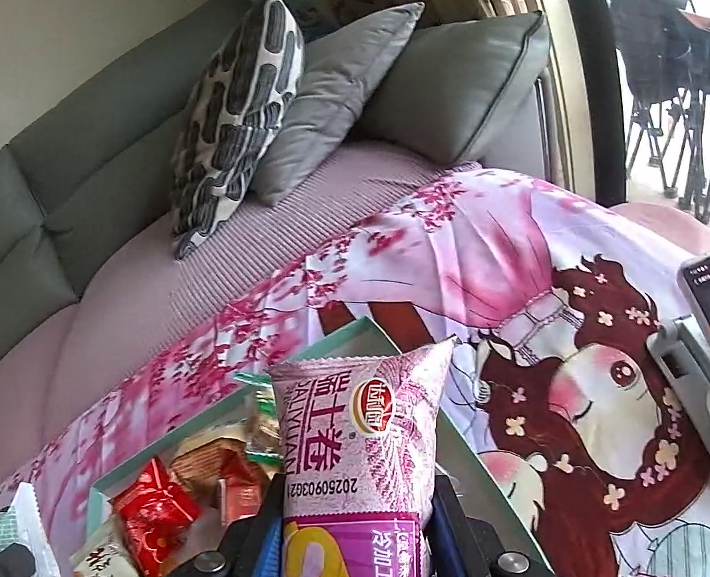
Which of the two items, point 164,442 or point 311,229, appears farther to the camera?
point 311,229

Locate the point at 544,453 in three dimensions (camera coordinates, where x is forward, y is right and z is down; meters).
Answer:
(0.204, 0.111, 0.090)

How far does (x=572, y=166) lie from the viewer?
0.905 metres

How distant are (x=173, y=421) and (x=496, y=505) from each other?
0.298 meters

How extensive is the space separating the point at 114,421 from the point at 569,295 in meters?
0.468

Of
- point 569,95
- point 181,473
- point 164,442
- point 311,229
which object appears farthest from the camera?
point 569,95

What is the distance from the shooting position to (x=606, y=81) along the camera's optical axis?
0.769 m

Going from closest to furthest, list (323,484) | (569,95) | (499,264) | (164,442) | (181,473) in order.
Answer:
(323,484), (181,473), (164,442), (499,264), (569,95)

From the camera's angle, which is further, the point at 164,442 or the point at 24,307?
the point at 24,307

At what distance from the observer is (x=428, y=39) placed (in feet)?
1.901

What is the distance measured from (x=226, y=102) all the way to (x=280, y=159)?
121 millimetres

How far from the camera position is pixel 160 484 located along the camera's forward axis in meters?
0.236

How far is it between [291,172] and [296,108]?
10.4 cm

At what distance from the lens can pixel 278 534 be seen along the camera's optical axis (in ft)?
0.264

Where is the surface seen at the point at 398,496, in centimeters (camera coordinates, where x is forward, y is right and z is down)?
(8.3, 1.0, 4.6)

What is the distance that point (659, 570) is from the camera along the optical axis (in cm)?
12.6

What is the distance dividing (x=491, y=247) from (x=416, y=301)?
3.56 inches

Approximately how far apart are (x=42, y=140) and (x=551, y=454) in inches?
50.78

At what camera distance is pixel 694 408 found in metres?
0.182

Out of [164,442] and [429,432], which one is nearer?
[429,432]

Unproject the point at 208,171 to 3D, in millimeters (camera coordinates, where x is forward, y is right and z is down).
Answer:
(562, -211, -180)

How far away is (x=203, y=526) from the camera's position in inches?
9.41

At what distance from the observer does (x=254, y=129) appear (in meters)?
0.536
